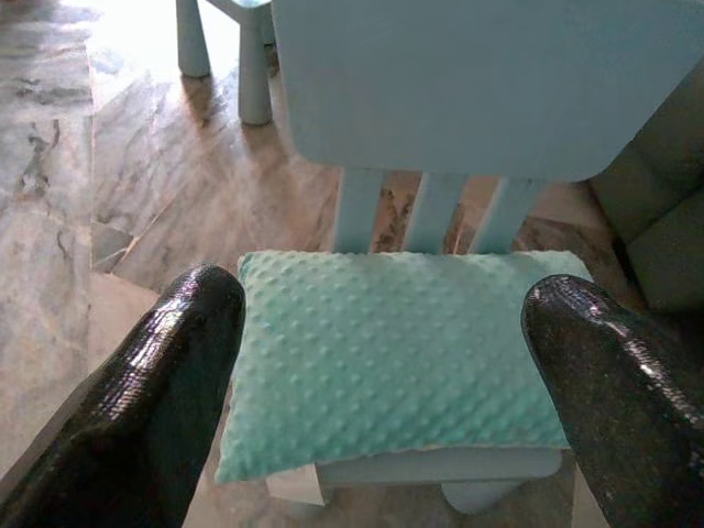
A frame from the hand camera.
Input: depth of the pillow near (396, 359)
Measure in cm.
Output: 43.6 centimetres
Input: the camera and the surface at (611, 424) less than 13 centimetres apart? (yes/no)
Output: yes
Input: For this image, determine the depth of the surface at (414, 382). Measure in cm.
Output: 43.0 centimetres
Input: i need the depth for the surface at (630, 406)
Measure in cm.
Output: 6.7 centimetres
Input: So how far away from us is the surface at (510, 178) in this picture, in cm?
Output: 48.7 centimetres
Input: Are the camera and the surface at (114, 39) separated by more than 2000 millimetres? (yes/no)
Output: no
